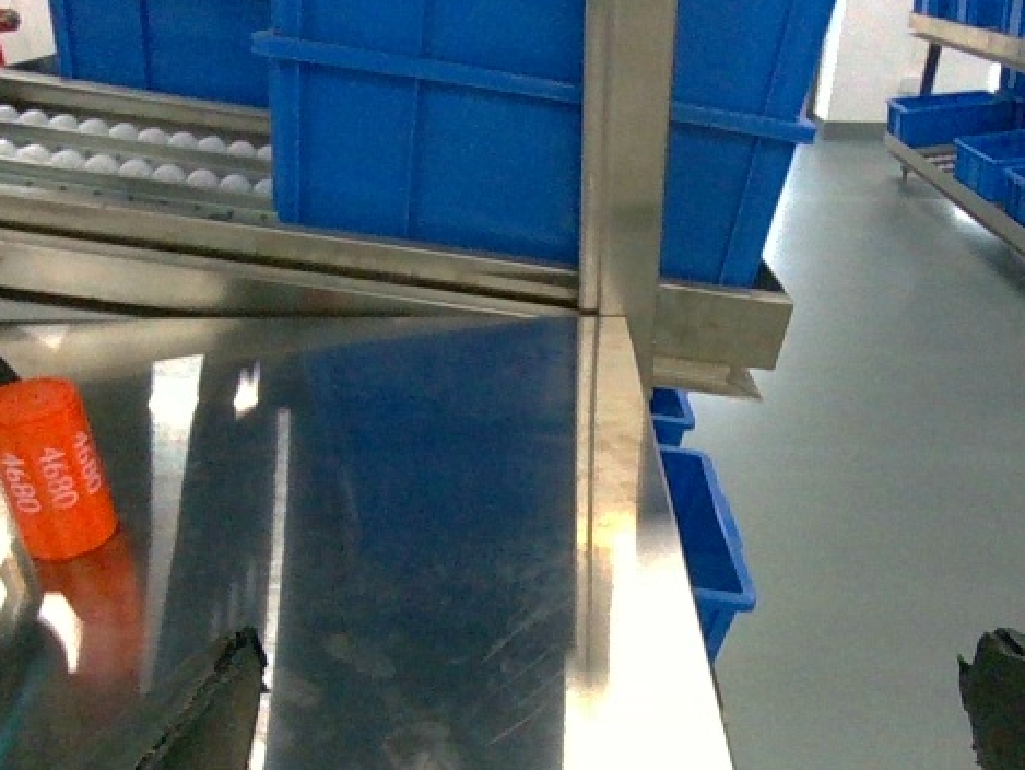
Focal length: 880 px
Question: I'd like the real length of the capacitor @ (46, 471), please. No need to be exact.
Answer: about 0.09 metres

